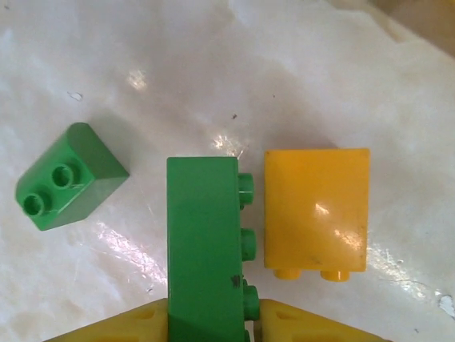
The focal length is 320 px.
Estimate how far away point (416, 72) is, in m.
0.118
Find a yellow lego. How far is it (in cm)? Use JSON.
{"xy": [316, 194], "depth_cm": 9.8}
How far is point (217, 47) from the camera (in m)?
0.129
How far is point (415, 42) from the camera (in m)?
0.117
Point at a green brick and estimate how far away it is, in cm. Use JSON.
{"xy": [71, 179], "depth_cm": 10.9}
